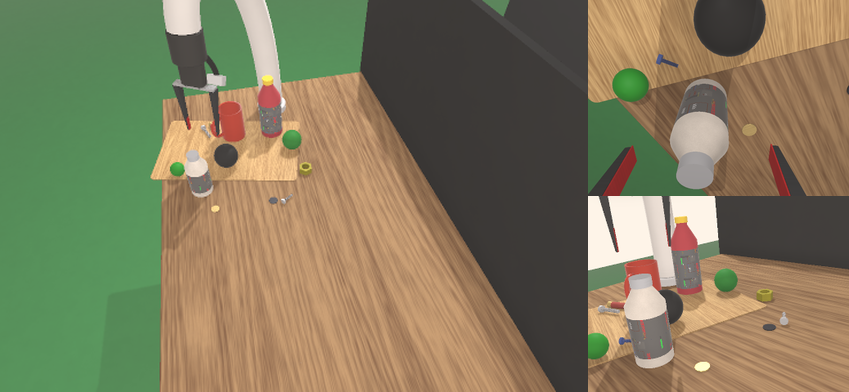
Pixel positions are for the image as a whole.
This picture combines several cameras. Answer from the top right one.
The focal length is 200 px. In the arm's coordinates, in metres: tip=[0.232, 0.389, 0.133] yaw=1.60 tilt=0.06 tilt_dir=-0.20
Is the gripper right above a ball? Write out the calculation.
Ball: pixel (729, 25)
Spot straight below the gripper: (712, 59)
Gap right in the picture ≈ 0.017 m
Gap up in the picture ≈ 0.051 m
Picture right, in the arm's axes = (cos(yaw), sin(yaw)) = (cos(1.60), sin(1.60)) = (-0.029, 1.000)
Picture up, in the arm's axes = (-sin(yaw), cos(yaw)) = (-1.000, -0.029)
Move = gap right × picture right + gap up × picture up = 0.017 × (-0.029, 1.000) + 0.051 × (-1.000, -0.029) = (-0.051, 0.016) m
New position = tip + move = (0.232, 0.389) + (-0.051, 0.016) = (0.181, 0.405) m
Distance to move = √((-0.051)² + 0.016²) = 0.053 m
Lined up (within 0.02 m)? 0.053 ≥ 0.02, so no
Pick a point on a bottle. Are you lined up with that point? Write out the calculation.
Bottle: pixel (700, 133)
Spot straight below the gripper: (712, 59)
Gap right in the picture ≈ -0.008 m
Gap up in the picture ≈ -0.033 m
Picture right, in the arm's axes = (cos(yaw), sin(yaw)) = (cos(1.60), sin(1.60)) = (-0.029, 1.000)
Picture up, in the arm's axes = (-sin(yaw), cos(yaw)) = (-1.000, -0.029)
Move = gap right × picture right + gap up × picture up = -0.008 × (-0.029, 1.000) + (-0.033) × (-1.000, -0.029) = (0.033, -0.007) m
New position = tip + move = (0.232, 0.389) + (0.033, -0.007) = (0.265, 0.382) m
Distance to move = √(0.033² + (-0.007)²) = 0.034 m
Lined up (within 0.02 m)? 0.034 ≥ 0.02, so no
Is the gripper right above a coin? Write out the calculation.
Coin: pixel (749, 129)
Spot straight below the gripper: (712, 59)
Gap right in the picture ≈ 0.050 m
Gap up in the picture ≈ -0.109 m
Picture right, in the arm's axes = (cos(yaw), sin(yaw)) = (cos(1.60), sin(1.60)) = (-0.029, 1.000)
Picture up, in the arm's axes = (-sin(yaw), cos(yaw)) = (-1.000, -0.029)
Move = gap right × picture right + gap up × picture up = 0.050 × (-0.029, 1.000) + (-0.109) × (-1.000, -0.029) = (0.108, 0.053) m
New position = tip + move = (0.232, 0.389) + (0.108, 0.053) = (0.340, 0.442) m
Distance to move = √(0.108² + 0.053²) = 0.120 m
Lined up (within 0.02 m)? 0.120 ≥ 0.02, so no
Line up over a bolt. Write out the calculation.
Bolt: pixel (665, 61)
Spot straight below the gripper: (712, 59)
Gap right in the picture ≈ -0.056 m
Gap up in the picture ≈ 0.001 m
Picture right, in the arm's axes = (cos(yaw), sin(yaw)) = (cos(1.60), sin(1.60)) = (-0.029, 1.000)
Picture up, in the arm's axes = (-sin(yaw), cos(yaw)) = (-1.000, -0.029)
Move = gap right × picture right + gap up × picture up = -0.056 × (-0.029, 1.000) + 0.001 × (-1.000, -0.029) = (0.001, -0.056) m
New position = tip + move = (0.232, 0.389) + (0.001, -0.056) = (0.233, 0.333) m
Distance to move = √(0.001² + (-0.056)²) = 0.056 m
Lined up to begin with (within 0.02 m)? 0.056 ≥ 0.02, so no
